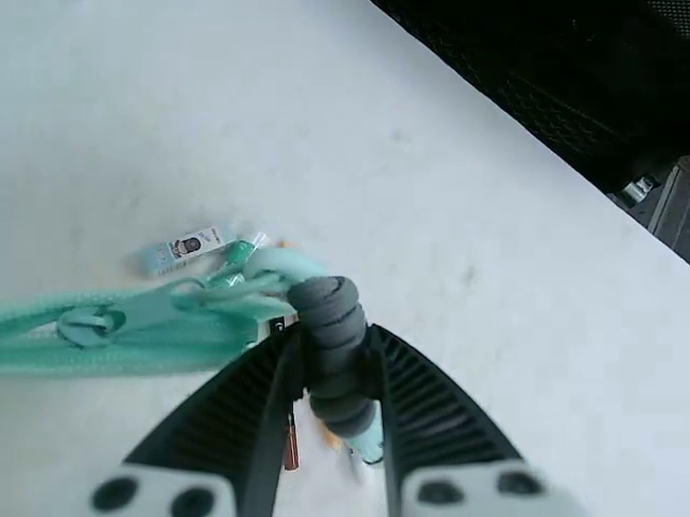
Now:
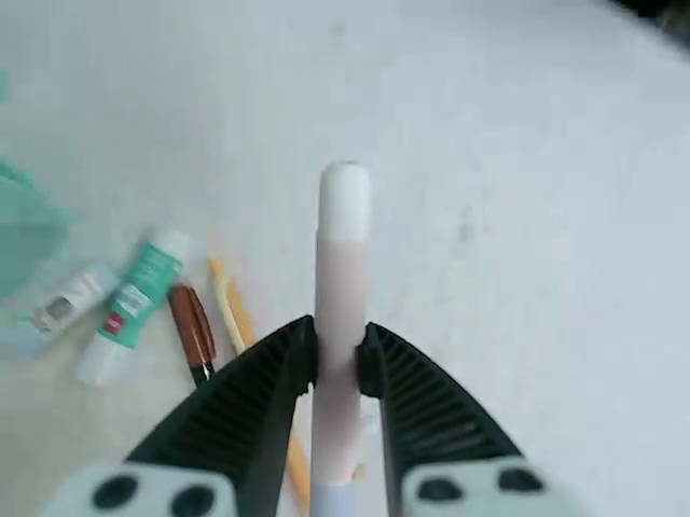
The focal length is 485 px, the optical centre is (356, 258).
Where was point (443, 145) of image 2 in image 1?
[455, 198]
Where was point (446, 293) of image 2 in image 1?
[445, 299]
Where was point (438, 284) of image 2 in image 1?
[440, 291]
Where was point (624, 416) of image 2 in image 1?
[563, 419]
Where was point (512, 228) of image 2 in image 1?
[495, 264]
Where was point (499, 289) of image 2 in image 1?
[482, 304]
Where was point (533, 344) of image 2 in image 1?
[502, 349]
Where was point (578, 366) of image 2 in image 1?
[533, 373]
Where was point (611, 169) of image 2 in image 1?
[565, 240]
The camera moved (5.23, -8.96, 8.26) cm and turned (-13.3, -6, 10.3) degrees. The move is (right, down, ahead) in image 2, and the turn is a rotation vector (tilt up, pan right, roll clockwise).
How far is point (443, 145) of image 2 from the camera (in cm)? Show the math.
In image 1: (455, 198)
Lens distortion: small
Without the rotation = (455, 198) rotated by (13.3, 6, -10.3) degrees = (493, 51)
Parallax in y = 51 − 145 = -94 px
Pixels from centre = 51 − 258 = -207 px
Depth = (focal length × move down − pixels from centre × move ahead) / parallax = (485 × (-8.96) − (-207) × 8.26) / (-94) = (-4345.6 − (-1709.82)) / (-94) = -2635.78 / (-94) = 28.0 cm
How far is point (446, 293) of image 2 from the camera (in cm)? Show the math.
In image 1: (445, 299)
Lens distortion: small
Without the rotation = (445, 299) rotated by (13.3, 6, -10.3) degrees = (496, 164)
Parallax in y = 164 − 293 = -129 px
Pixels from centre = 164 − 258 = -94 px
Depth = (focal length × move down − pixels from centre × move ahead) / parallax = (485 × (-8.96) − (-94) × 8.26) / (-129) = (-4345.6 − (-776.44)) / (-129) = -3569.16 / (-129) = 27.7 cm
